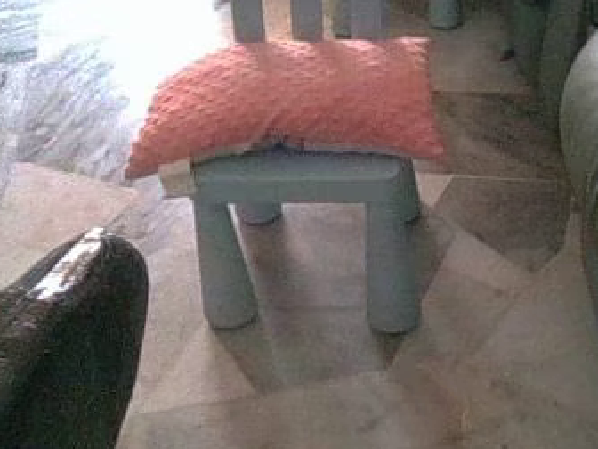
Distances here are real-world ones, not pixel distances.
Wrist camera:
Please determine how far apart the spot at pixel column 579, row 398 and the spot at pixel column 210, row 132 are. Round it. Approximately 63 centimetres.
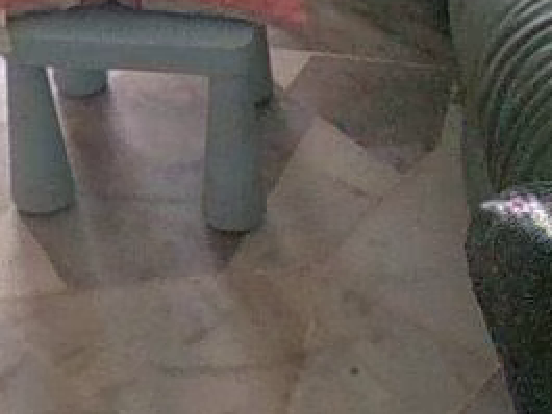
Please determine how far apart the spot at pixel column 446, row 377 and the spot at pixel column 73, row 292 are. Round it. Approximately 46 centimetres.
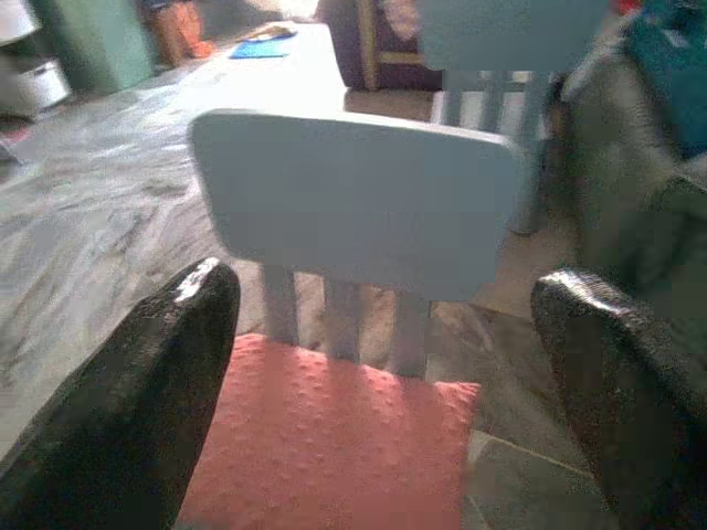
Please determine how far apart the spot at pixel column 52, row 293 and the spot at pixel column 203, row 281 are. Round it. Approximately 143 centimetres.
